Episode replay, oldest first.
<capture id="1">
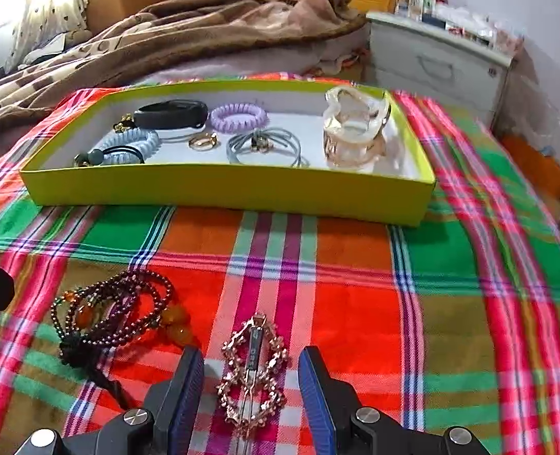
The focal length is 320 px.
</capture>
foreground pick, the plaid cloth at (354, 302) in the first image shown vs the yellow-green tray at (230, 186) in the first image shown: The plaid cloth
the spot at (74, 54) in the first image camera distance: 83.7 centimetres
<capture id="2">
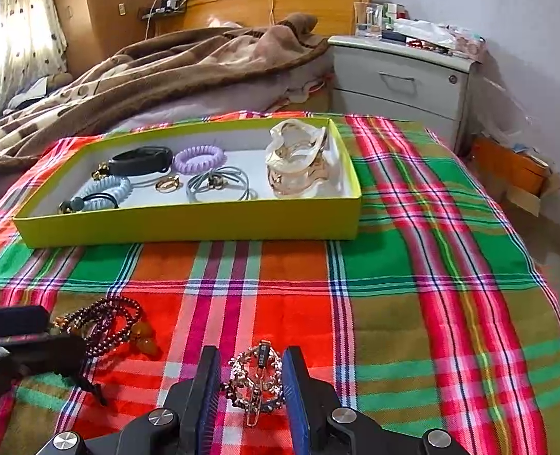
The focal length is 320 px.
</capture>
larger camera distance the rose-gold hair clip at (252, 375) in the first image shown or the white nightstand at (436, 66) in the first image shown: The white nightstand
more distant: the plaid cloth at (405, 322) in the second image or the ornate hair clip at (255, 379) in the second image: The plaid cloth
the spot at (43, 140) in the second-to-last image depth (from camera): 27.8 centimetres
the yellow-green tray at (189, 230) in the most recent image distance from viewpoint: 20.4 centimetres
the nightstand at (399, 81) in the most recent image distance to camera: 75.4 centimetres
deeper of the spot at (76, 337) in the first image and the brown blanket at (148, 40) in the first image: The brown blanket at (148, 40) in the first image
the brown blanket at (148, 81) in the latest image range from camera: 61.2 centimetres
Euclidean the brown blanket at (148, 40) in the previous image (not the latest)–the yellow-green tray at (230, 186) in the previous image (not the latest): 56.3 centimetres
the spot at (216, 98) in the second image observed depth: 64.5 centimetres
